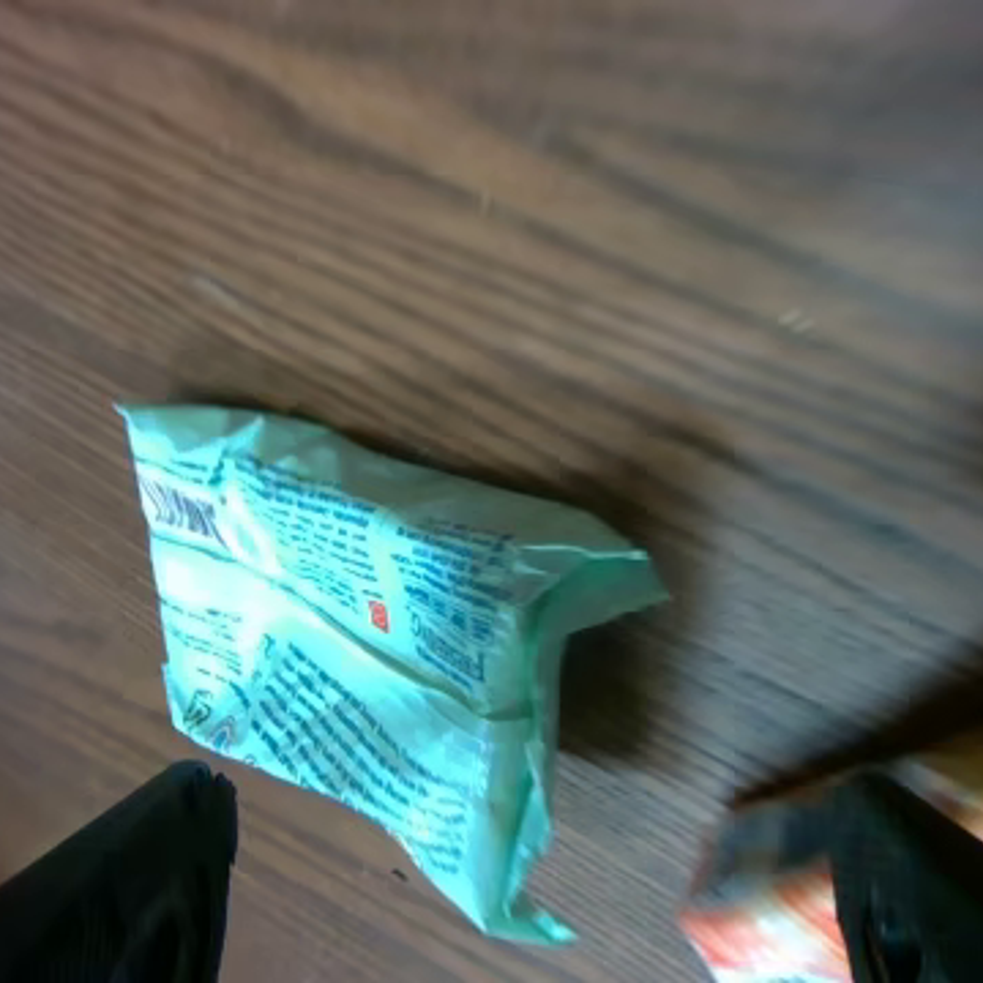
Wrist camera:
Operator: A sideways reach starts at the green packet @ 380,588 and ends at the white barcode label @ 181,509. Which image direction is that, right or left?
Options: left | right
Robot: left
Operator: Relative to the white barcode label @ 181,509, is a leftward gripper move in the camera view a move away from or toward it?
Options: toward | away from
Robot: toward
